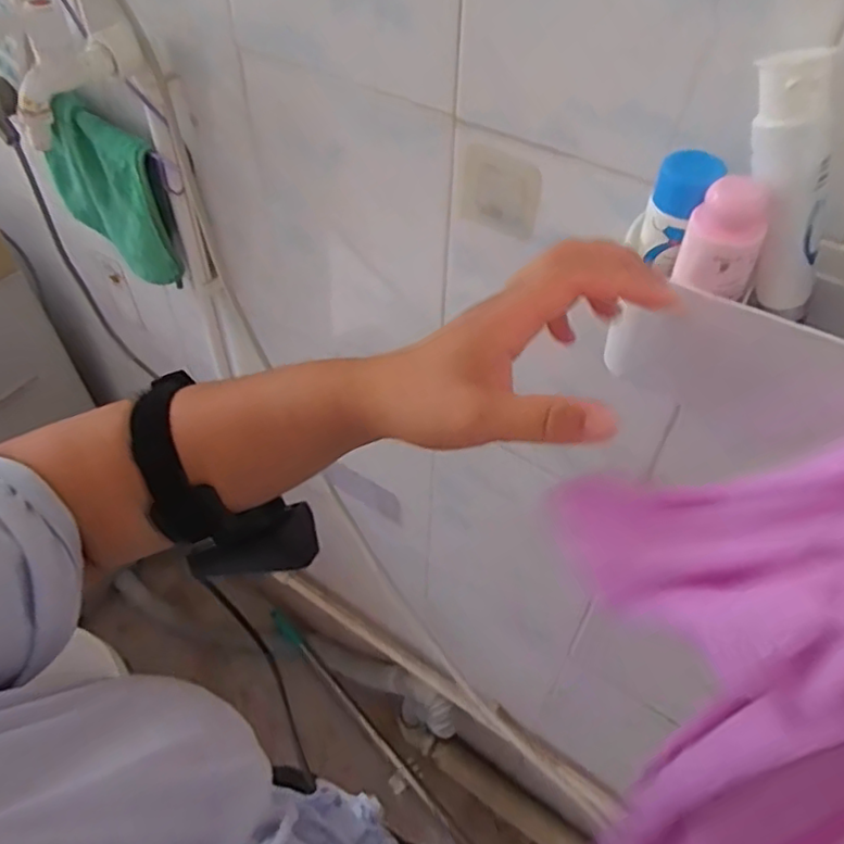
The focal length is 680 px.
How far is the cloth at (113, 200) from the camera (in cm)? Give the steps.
Edges: (79, 96), (137, 276)
Physical span ≈ 19.3 cm
Apparent span = √((137 - 79)² + (276 - 96)²) = 189 px
Depth = focal length · physical span / apparent span = 680 · 19.3 / 189 = 69.4 cm
